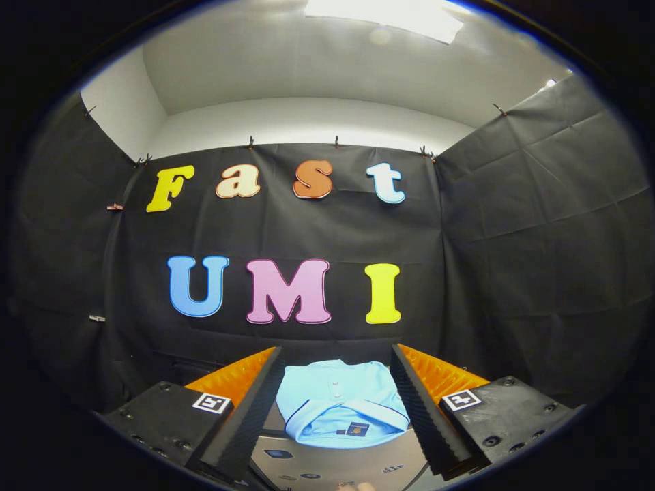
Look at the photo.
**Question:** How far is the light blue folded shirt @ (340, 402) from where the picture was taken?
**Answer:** 29.2 centimeters.

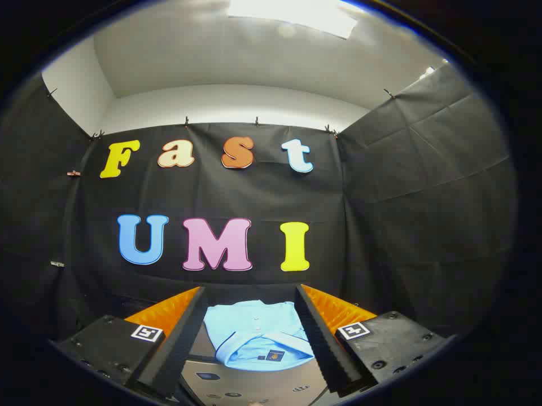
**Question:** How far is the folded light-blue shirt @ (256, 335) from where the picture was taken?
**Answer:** 27.9 centimeters.

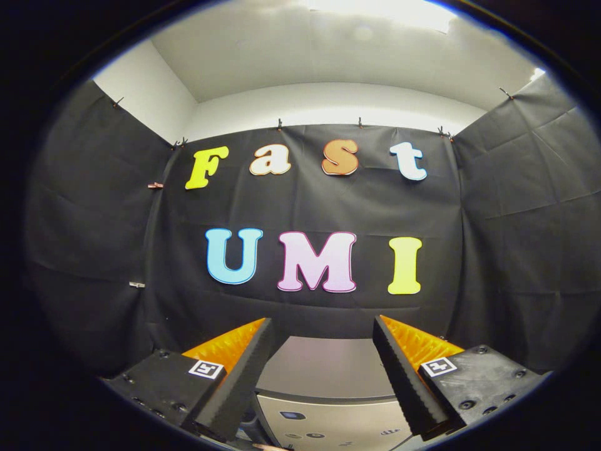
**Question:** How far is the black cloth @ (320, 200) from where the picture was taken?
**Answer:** 98.1 centimeters.

